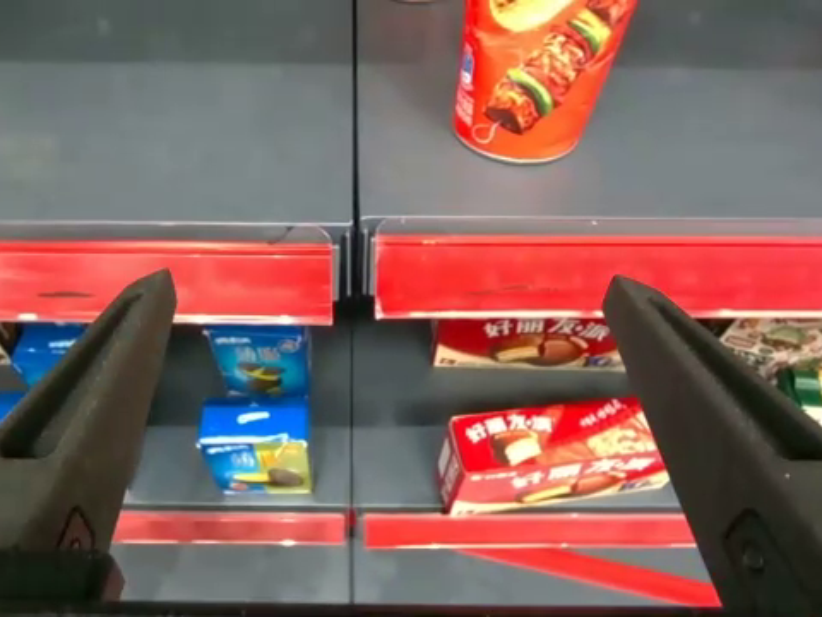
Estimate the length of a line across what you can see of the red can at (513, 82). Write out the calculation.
Real size ≈ 6.4 cm
Edge pixels: (458, 82), (603, 82)
Size in pixels = 603 - 458 = 145 px
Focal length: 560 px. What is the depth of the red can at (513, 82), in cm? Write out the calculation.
Distance from the camera = focal length * real size / size in pixels = 560 * 6.4 / 145 = 24.7 cm
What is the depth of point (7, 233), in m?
0.26
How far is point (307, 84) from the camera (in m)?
0.32
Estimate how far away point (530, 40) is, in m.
0.23
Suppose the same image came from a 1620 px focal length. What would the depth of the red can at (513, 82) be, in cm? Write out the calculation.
Distance from the camera = focal length * real size / size in pixels = 1620 * 6.4 / 145 = 71.5 cm
